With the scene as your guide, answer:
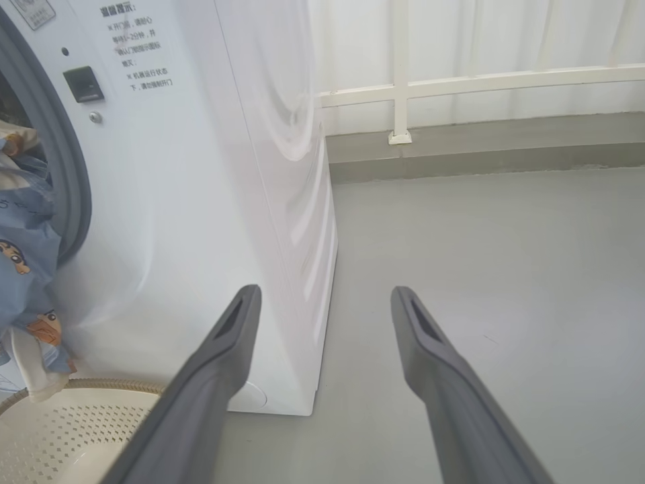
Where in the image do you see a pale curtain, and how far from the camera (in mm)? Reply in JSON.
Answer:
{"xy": [491, 27], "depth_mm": 987}

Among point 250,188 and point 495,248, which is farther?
point 495,248

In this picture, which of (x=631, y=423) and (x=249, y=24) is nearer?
(x=249, y=24)

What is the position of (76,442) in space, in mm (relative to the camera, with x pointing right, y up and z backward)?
(-382, -311, -472)

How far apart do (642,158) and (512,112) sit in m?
0.402

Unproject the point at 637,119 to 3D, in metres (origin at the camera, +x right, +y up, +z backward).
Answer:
(1.014, 0.396, -1.068)

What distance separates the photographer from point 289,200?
0.394 meters

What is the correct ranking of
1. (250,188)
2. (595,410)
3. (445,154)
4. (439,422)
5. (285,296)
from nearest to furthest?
(439,422)
(250,188)
(285,296)
(595,410)
(445,154)

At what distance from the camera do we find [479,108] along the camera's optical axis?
1.175 m

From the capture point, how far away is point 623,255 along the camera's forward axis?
0.673m

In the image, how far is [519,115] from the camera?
3.849ft

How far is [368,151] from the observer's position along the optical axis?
3.709 feet

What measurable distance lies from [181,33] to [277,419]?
488 mm

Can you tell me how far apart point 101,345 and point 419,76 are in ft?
3.648

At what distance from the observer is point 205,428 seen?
64 millimetres

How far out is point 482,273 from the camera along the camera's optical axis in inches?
27.11

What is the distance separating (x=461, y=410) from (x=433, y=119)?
50.67 inches

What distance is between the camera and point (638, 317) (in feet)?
1.787

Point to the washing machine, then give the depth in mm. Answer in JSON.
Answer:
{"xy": [209, 169], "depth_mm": 246}
